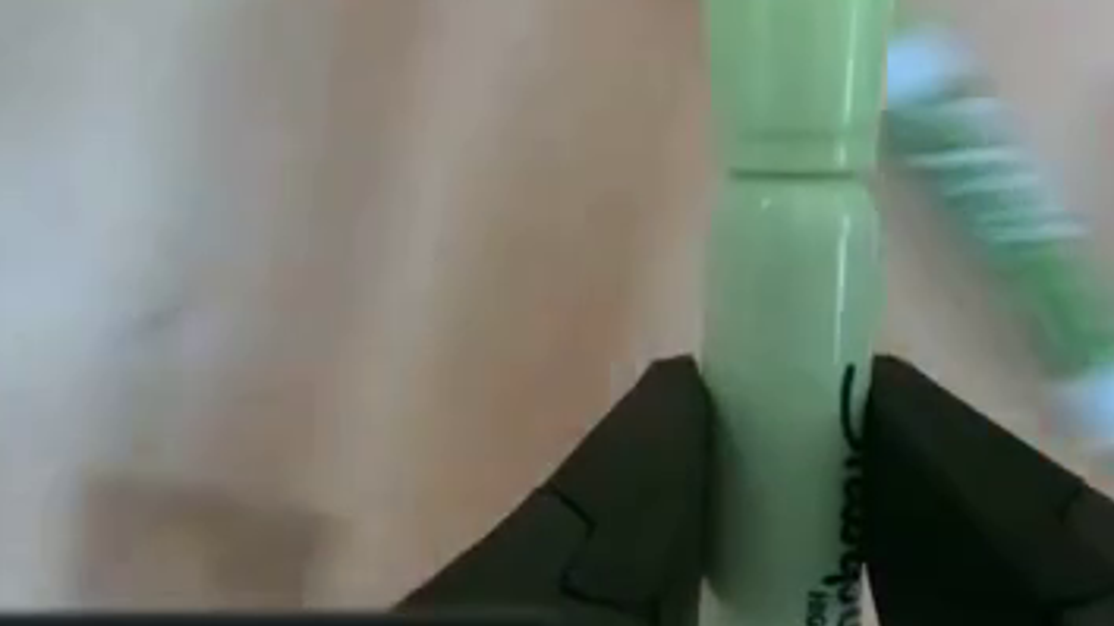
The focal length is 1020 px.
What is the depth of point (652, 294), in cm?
17.7
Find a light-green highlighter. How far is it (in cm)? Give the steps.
Position in the image: (788, 224)
Edge pixels: (702, 323), (875, 326)
Span in pixels = sqrt((875 - 702)^2 + (326 - 323)^2) = 173 px
Actual span: about 1.6 cm
Distance from the camera = focal length * actual span / span in pixels = 1020 * 1.6 / 173 = 9.4 cm
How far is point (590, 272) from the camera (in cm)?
17.4
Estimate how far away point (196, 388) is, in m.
0.15
